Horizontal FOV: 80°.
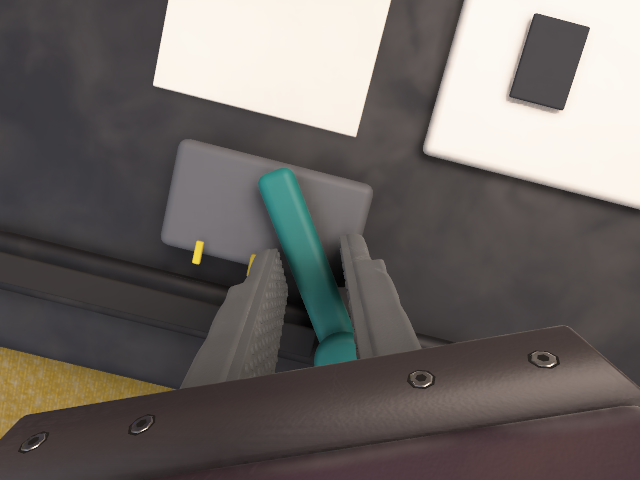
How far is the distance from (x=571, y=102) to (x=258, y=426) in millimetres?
212

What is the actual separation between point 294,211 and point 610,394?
135 mm

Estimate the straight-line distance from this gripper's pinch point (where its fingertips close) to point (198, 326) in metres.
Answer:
0.070

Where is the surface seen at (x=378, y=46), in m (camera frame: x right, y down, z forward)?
(0.030, -0.099, 0.194)

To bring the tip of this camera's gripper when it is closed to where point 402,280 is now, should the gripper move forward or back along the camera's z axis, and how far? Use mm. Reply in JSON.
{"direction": "forward", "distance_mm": 26}

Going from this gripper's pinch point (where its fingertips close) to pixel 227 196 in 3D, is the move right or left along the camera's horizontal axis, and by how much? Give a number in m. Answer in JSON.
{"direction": "left", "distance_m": 0.042}

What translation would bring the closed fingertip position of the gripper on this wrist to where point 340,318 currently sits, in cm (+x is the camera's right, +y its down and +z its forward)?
(1.3, 2.5, -0.5)

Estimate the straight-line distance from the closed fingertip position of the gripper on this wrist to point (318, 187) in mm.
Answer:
38

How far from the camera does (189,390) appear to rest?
0.245ft

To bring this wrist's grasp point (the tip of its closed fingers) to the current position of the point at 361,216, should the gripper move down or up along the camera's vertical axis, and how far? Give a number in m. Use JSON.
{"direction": "up", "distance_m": 0.024}

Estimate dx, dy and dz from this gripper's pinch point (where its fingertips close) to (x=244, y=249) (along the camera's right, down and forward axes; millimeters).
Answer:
(-34, -7, 5)

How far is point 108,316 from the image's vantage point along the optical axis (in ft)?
0.710

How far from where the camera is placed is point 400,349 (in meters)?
0.091

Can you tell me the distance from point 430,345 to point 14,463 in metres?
0.180

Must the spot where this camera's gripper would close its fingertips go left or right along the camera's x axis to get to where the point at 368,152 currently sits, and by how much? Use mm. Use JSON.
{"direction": "right", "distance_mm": 29}

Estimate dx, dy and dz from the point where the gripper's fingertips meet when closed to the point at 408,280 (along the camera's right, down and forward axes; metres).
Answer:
(0.053, 0.011, 0.026)

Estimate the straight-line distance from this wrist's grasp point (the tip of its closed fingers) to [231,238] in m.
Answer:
0.043

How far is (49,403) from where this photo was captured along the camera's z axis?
274mm

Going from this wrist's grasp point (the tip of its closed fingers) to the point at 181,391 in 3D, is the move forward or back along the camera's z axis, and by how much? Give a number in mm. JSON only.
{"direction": "back", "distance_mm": 110}

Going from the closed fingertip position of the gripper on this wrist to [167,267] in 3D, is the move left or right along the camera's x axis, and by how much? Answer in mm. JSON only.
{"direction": "left", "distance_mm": 82}
